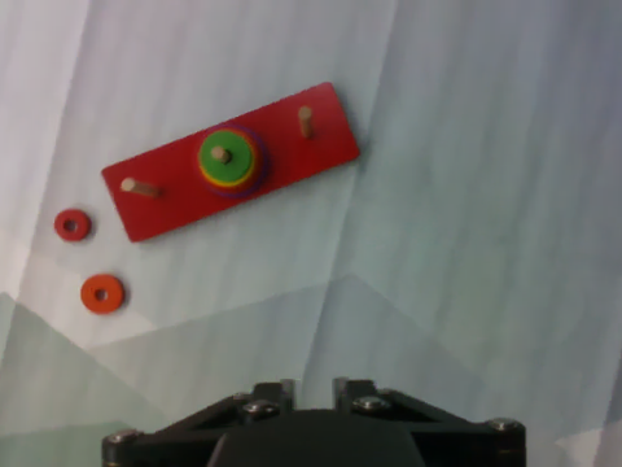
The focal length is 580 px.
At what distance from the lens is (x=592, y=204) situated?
432 mm

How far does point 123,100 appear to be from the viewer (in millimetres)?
433

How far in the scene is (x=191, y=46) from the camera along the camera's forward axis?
0.432 m

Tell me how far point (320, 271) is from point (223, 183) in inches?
3.89

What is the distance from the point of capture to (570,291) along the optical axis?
1.420 feet

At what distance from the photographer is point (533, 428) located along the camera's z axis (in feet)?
1.423

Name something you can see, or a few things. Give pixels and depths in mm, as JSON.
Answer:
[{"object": "red base board", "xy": [231, 164], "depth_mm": 390}]

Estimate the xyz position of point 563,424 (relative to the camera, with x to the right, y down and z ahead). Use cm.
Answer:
(18.7, 14.2, 43.4)

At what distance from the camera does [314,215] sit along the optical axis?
433 millimetres

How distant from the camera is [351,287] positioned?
433mm

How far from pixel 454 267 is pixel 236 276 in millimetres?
162

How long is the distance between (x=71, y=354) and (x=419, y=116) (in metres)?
0.309

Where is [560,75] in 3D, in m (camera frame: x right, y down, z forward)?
(0.185, -0.117, 0.431)

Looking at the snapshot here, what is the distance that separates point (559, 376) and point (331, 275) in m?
0.185

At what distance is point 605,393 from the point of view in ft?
1.423
